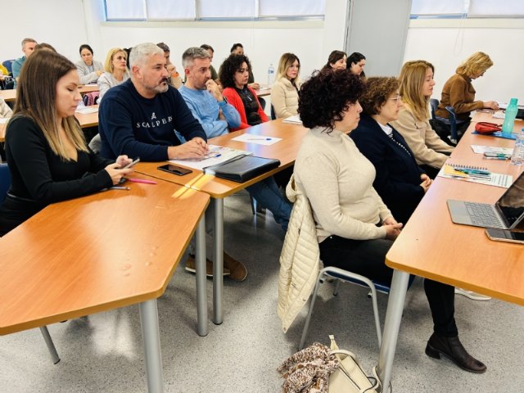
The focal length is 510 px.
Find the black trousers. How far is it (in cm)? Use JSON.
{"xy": [382, 273], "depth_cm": 197.4}
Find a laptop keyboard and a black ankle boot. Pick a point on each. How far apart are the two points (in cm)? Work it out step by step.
Laptop keyboard: at (482, 215), depth ≈ 195.4 cm
Black ankle boot: at (453, 353), depth ≈ 212.4 cm
Gap across the image ≈ 58.4 cm
Depth gap = 212.4 − 195.4 = 17.0 cm
Total distance = √(gap across the image² + depth gap²) = √(58.4² + 17.0²) = 60.8 cm
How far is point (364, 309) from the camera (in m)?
2.496
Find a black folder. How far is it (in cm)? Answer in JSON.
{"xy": [242, 168], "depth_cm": 231.5}
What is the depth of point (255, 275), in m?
2.765
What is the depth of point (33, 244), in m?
1.684
